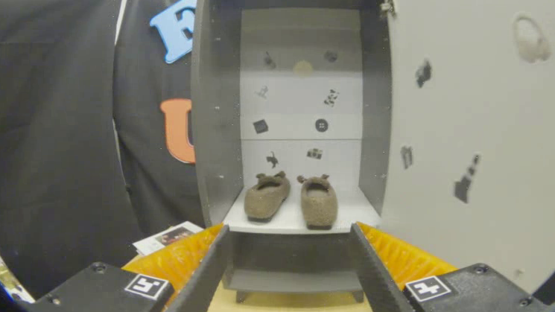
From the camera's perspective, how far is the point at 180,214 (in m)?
0.93

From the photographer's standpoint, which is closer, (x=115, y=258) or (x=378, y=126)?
(x=378, y=126)

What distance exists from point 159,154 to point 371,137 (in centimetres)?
77.5

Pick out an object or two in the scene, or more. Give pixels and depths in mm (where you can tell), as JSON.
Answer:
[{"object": "black cloth wall", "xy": [35, 146]}, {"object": "white shelf", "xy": [355, 213], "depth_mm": 516}, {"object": "cabinet", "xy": [214, 109], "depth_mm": 470}]

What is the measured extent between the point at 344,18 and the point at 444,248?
67.7 centimetres

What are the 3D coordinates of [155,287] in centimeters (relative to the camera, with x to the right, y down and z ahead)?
(-5.0, 6.2, 7.3)

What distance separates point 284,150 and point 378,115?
0.948 feet

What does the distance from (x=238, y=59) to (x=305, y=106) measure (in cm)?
23.6

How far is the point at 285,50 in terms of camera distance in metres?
0.61

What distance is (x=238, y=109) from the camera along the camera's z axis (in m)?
0.64

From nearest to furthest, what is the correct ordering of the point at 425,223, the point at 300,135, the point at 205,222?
the point at 425,223, the point at 205,222, the point at 300,135

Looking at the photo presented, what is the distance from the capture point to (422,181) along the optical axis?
28.7 cm

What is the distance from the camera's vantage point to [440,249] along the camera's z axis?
0.716 ft

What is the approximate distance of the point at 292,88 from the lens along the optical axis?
63.2 cm

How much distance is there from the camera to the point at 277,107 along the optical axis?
648 millimetres

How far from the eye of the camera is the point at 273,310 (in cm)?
54.8

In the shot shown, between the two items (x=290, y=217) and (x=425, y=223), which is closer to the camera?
(x=425, y=223)

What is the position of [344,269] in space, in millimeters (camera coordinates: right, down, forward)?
(175, 357, 564)
